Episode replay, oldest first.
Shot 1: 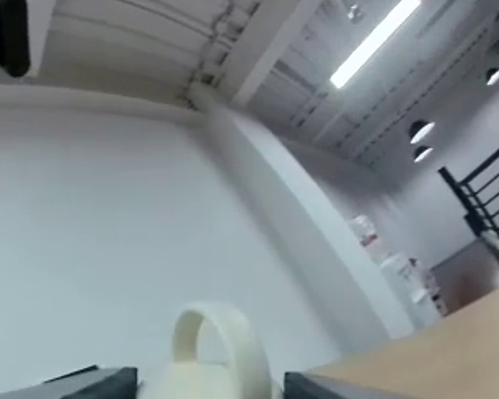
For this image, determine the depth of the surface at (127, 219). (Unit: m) Approximately 0.97 m.
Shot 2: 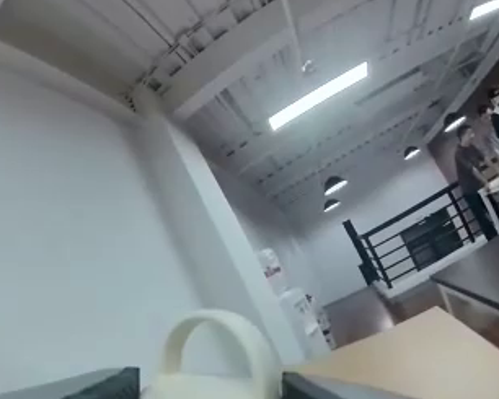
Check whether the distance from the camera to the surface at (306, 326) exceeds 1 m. yes
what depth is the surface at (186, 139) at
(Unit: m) The surface at (186, 139) sits about 2.05 m away.
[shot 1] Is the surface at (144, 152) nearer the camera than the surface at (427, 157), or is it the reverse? That's the surface at (144, 152).
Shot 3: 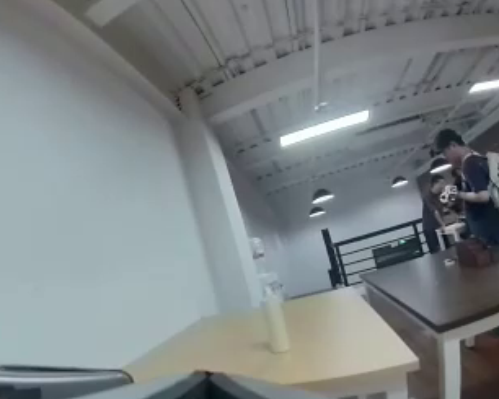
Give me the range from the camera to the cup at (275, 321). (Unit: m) 0.67 m from the camera.
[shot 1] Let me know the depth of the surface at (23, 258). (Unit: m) The depth is 0.58 m.
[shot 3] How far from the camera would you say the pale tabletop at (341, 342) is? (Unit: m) Around 0.63 m.
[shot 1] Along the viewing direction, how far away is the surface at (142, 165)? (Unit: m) Looks like 1.28 m.
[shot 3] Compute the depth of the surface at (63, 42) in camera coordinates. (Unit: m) Approximately 1.13 m.
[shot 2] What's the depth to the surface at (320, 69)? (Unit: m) It's roughly 3.10 m from the lens.
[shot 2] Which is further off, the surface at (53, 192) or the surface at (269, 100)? Looks like the surface at (269, 100).
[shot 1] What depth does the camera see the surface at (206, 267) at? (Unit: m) It's roughly 1.05 m from the lens.
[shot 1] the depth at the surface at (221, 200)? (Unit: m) Estimated at 1.49 m.
